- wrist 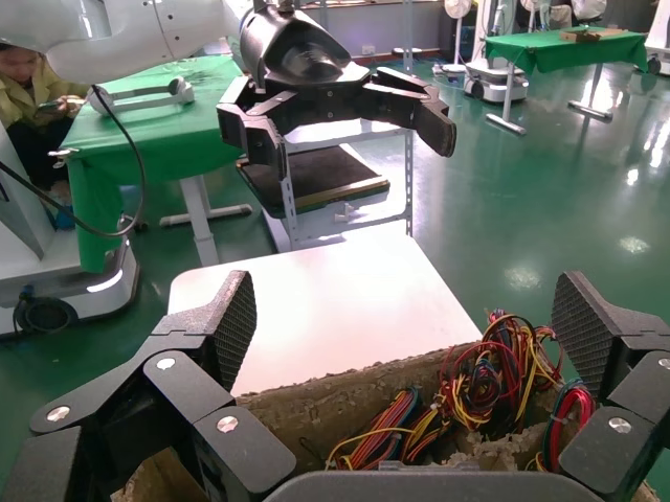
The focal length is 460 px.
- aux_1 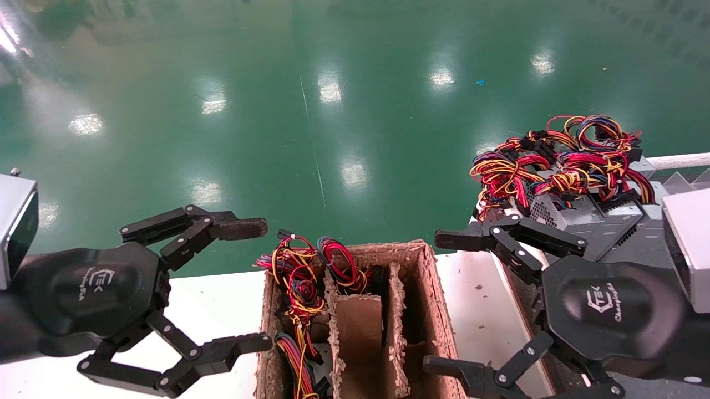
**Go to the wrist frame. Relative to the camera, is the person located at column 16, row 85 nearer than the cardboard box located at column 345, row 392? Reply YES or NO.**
NO

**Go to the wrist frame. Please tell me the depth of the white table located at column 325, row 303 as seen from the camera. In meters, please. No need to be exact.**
about 1.0m

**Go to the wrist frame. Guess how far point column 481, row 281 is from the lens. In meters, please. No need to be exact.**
about 2.0m

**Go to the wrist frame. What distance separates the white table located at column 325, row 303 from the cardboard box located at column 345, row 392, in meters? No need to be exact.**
about 0.5m

